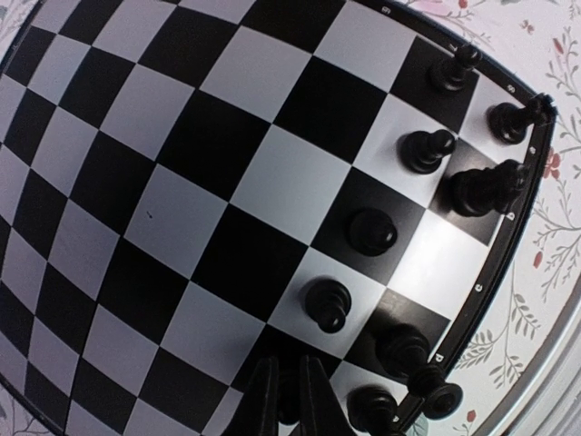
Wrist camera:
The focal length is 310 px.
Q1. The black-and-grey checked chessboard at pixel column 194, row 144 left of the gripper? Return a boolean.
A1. True

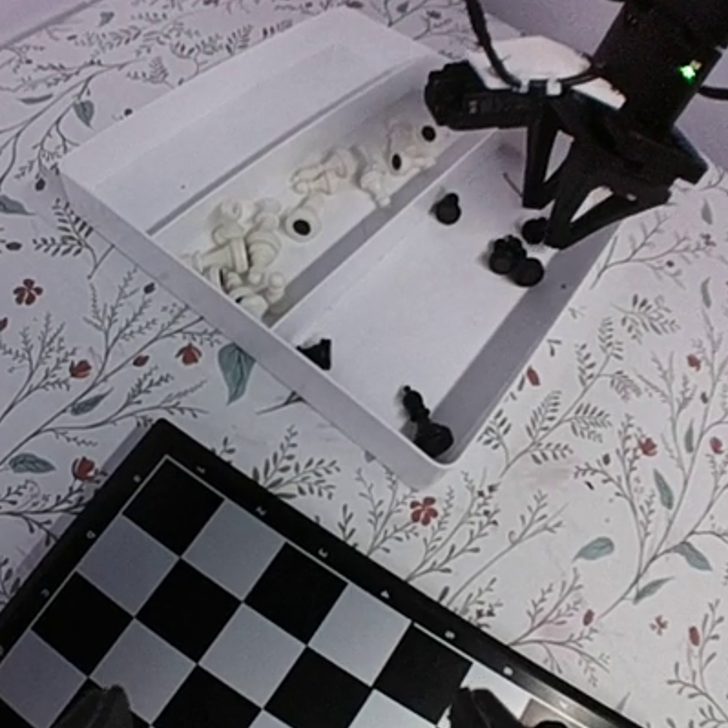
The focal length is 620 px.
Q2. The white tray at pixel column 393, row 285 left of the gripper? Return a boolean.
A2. False

